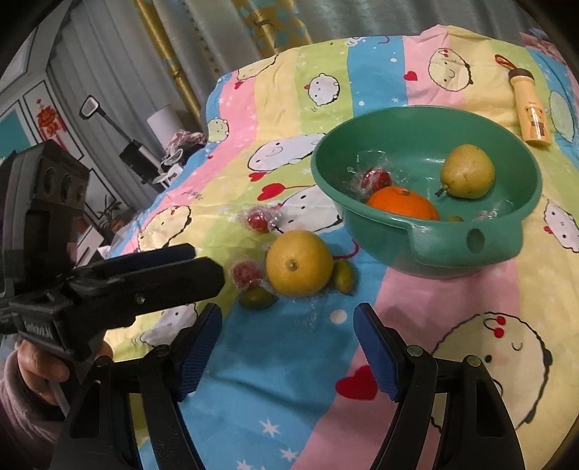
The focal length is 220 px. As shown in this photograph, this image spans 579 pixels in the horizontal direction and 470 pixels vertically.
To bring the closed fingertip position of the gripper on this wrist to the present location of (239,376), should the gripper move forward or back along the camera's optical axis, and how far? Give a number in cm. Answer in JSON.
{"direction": "forward", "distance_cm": 2.1}

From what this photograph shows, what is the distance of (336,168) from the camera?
0.21 m

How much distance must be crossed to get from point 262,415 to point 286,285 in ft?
0.32

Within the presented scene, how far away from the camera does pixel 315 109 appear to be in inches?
16.93

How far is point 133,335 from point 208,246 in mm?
161

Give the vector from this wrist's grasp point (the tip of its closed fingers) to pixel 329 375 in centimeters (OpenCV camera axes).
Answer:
(2.7, 5.0, 0.1)

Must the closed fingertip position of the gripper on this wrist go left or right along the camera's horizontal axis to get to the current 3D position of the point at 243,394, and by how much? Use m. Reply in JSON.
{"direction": "left", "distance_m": 0.033}

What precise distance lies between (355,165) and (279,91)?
1.191 feet

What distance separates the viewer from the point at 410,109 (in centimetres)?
19.7

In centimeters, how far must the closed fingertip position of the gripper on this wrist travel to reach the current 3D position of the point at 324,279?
4.0

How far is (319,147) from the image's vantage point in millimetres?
192

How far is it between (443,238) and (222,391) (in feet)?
0.59

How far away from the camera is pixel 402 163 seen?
0.23 metres

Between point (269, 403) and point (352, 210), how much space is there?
0.14 metres

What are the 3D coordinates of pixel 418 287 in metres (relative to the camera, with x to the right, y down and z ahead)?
(0.099, 0.031, 0.147)

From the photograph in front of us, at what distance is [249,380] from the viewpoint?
146 millimetres

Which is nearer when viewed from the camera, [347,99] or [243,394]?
[243,394]

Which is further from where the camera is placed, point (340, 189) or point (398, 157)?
point (398, 157)

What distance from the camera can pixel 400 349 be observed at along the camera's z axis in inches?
2.91

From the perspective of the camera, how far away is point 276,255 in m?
0.16

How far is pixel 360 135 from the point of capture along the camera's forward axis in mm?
221

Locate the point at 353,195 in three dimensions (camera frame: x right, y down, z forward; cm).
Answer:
(6.3, -5.0, 20.3)

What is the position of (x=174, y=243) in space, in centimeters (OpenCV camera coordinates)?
(-18.3, -0.6, 32.7)

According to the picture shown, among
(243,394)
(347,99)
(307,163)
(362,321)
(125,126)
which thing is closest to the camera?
(362,321)

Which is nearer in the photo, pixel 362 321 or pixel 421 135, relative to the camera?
pixel 362 321

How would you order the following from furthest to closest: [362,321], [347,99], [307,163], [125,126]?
[125,126]
[347,99]
[307,163]
[362,321]

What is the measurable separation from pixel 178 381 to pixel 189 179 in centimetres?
53.2
